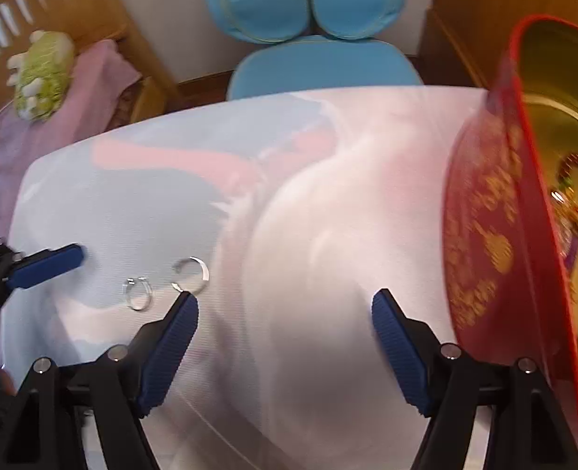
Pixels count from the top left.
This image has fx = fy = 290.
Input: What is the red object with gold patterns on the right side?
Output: An open container
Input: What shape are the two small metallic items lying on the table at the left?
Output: They are small, open rings.
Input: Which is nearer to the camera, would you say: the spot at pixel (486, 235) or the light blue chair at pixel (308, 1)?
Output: spot at pixel (486, 235)
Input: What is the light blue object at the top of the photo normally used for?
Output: Sitting on
